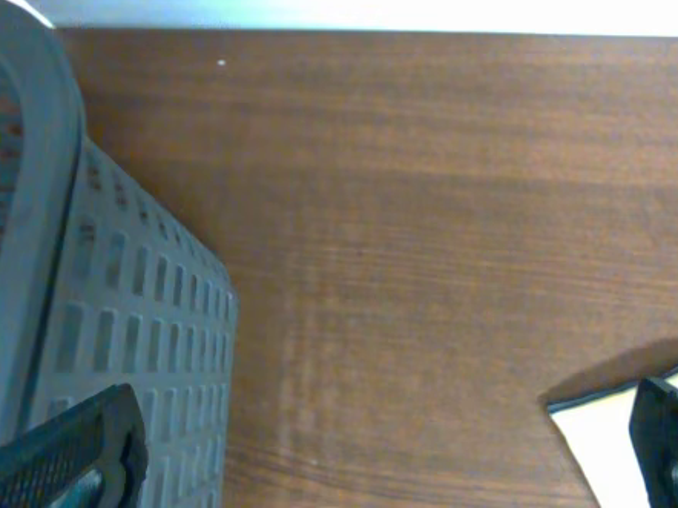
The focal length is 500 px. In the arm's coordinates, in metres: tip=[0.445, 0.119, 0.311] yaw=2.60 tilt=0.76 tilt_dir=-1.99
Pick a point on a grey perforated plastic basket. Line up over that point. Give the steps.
Grey perforated plastic basket: pixel (78, 270)
Spot straight below the gripper: (434, 393)
Gap right in the picture ≈ -0.138 m
Gap up in the picture ≈ 0.048 m
Picture right, in the arm's axes = (cos(yaw), sin(yaw)) = (cos(2.60), sin(2.60)) = (-0.857, 0.516)
Picture up, in the arm's axes = (-sin(yaw), cos(yaw)) = (-0.516, -0.857)
Move = gap right × picture right + gap up × picture up = -0.138 × (-0.857, 0.516) + 0.048 × (-0.516, -0.857) = (0.093, -0.112) m
New position = tip + move = (0.445, 0.119) + (0.093, -0.112) = (0.538, 0.007) m
Length of the move = √(0.093² + (-0.112)²) = 0.146 m
Lined up before the move (within 0.02 m)? 0.146 ≥ 0.02, so no
